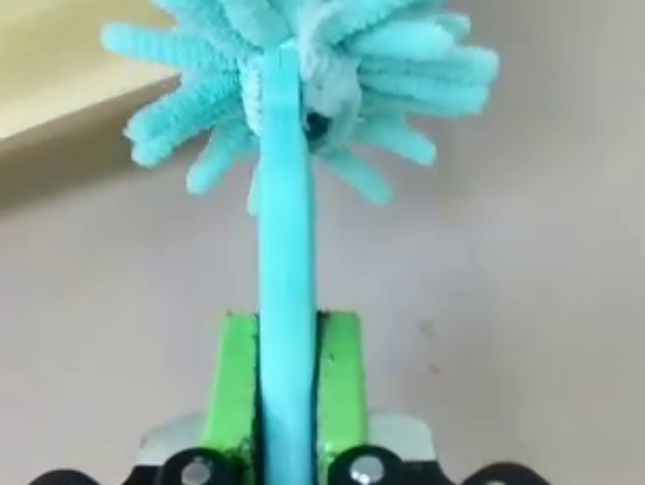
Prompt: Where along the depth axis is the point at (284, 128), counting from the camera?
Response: 5.7 in.

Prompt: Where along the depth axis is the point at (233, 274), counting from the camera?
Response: 16.9 in.

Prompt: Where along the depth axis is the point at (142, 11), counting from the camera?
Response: 10.7 in.

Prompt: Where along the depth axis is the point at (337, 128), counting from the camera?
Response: 6.4 in.

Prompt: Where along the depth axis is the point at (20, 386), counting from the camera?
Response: 18.1 in.

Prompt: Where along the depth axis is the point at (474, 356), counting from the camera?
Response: 15.6 in.

